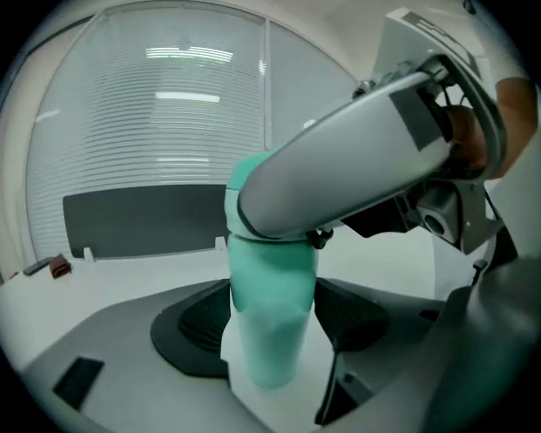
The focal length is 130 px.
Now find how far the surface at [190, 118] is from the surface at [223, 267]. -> ~57.0 cm
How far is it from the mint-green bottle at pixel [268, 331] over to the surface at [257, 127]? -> ~67.8 cm
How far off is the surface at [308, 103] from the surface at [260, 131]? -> ~43.5 cm
